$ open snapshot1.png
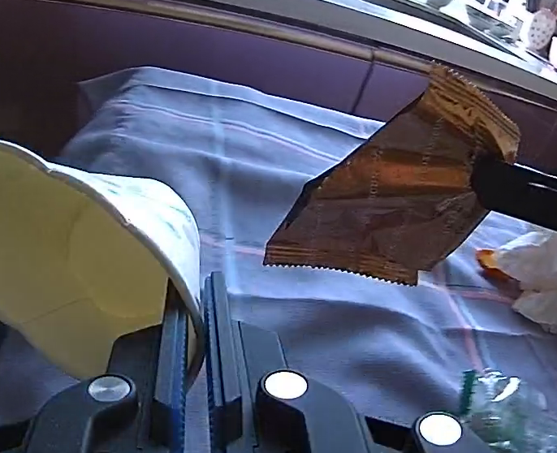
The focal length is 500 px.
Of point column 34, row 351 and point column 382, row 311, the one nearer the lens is point column 34, row 351.
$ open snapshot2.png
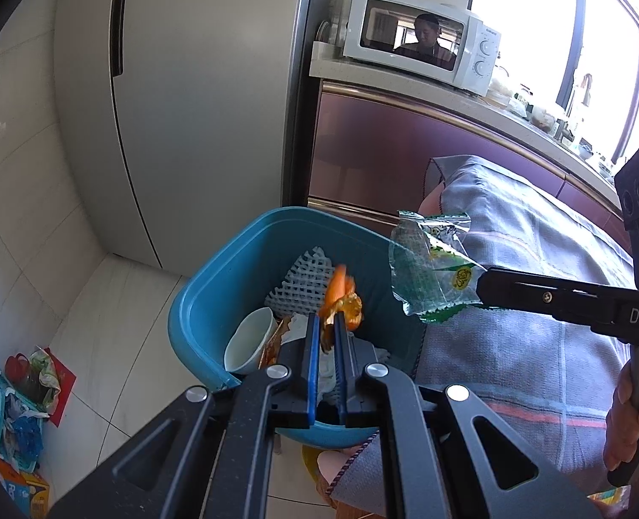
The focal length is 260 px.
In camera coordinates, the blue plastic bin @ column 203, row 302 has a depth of two hundred thirteen millimetres.
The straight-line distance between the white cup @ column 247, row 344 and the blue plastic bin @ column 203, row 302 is ninety-four millimetres.
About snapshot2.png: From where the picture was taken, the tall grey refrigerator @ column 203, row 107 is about four hundred sixty-two millimetres away.
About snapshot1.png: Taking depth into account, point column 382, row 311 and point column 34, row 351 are one hundred eighty-seven millimetres apart.
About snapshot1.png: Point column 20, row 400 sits one hundred seventy-three millimetres from the camera.
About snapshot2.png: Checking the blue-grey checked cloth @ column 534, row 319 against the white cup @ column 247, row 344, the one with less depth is the blue-grey checked cloth.
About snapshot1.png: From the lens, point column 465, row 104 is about one hundred sixty-eight millimetres away.
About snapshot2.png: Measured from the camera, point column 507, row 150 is four hundred seventy-eight millimetres away.
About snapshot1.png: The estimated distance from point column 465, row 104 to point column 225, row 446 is one hundred forty-three millimetres.
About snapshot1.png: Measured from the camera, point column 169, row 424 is seventy-seven millimetres away.
